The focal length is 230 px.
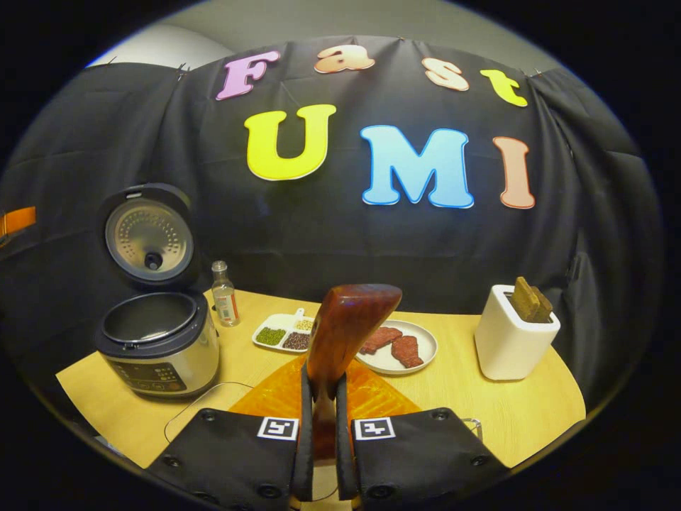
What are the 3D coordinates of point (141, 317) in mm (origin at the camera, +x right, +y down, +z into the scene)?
(-419, 149, 323)

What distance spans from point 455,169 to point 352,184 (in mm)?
361

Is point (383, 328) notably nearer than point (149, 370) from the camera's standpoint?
No

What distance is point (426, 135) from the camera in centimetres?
63.6

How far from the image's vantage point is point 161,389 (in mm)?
219

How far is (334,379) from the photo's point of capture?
96 millimetres

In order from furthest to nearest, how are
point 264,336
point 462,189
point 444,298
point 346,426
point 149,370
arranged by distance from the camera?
point 444,298 > point 462,189 > point 264,336 > point 149,370 > point 346,426

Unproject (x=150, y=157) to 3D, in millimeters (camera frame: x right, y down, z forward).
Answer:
(-919, -562, 711)

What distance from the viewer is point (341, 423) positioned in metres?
0.066

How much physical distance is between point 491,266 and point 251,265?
0.888m

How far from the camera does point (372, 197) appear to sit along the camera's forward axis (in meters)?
0.705

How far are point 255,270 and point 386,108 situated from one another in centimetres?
83.1

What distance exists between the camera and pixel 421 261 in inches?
28.65

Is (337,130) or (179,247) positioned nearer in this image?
(179,247)

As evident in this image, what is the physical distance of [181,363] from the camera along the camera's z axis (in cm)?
24.0

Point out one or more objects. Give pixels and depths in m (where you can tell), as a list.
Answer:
- thin cable [202, 396]
- rice cooker [159, 344]: 0.228 m
- small bottle [223, 292]: 0.527 m
- white chopstick holder [507, 341]: 0.304 m
- wooden spoon [347, 326]: 0.085 m

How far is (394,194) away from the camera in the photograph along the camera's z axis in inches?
27.34

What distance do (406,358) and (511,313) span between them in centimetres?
24.4
